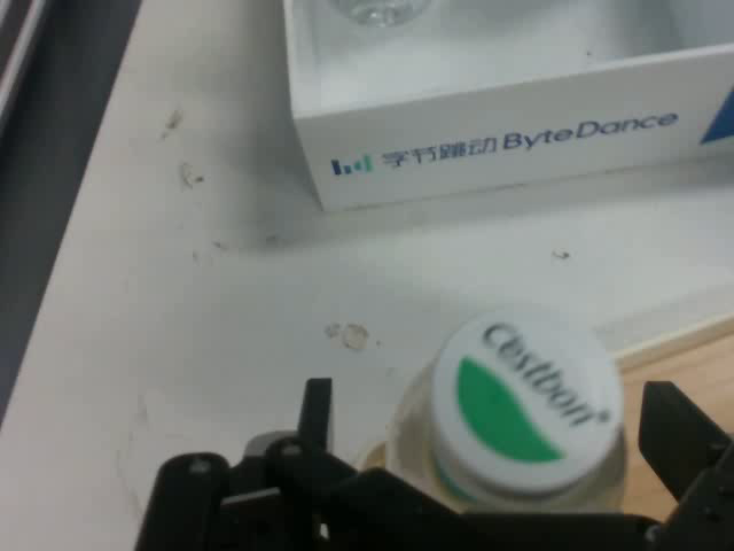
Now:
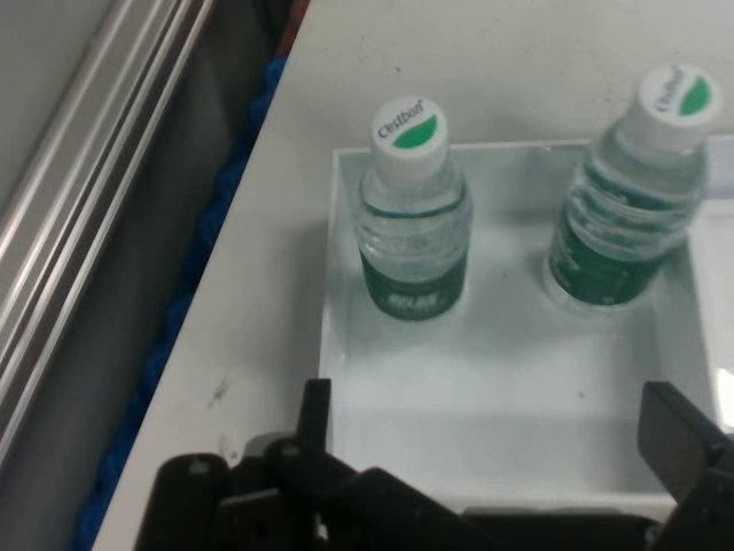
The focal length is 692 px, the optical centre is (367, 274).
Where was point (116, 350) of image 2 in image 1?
[53, 195]
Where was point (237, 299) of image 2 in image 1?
[172, 33]
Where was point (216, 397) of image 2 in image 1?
[160, 130]
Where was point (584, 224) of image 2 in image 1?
out of view
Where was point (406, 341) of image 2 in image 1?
[371, 41]
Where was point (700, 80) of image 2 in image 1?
out of view
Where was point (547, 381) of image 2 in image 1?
[535, 53]
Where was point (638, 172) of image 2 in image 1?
out of view
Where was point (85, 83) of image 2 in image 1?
out of view
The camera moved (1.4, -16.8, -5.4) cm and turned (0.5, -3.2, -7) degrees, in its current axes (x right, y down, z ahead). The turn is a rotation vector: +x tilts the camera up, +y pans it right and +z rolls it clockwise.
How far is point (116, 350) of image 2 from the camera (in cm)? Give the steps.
Same point in image 1: (53, 195)
Lens distortion: small
With the camera's turn undone = (53, 195) rotated by (-0.5, 3.2, 7) degrees = (110, 168)
Disparity in y = 168 - 350 = -182 px
Pixels from centre = 168 - 274 = -106 px
Depth = (focal length · move down - pixels from centre · move ahead) / disparity = (692 · (-16.8) - (-106) · (-5.4)) / (-182) = (-11625.6 - 572.4) / (-182) = -12198 / (-182) = 67.0 cm
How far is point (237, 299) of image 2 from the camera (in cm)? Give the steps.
Same point in image 1: (172, 33)
Lens distortion: small
With the camera's turn undone = (172, 33) rotated by (-0.5, 3.2, 7) degrees = (243, 24)
Disparity in y = 24 - 299 = -275 px
Pixels from centre = 24 - 274 = -250 px
Depth = (focal length · move down - pixels from centre · move ahead) / disparity = (692 · (-16.8) - (-250) · (-5.4)) / (-275) = (-11625.6 - 1350) / (-275) = -12975.6 / (-275) = 47.2 cm
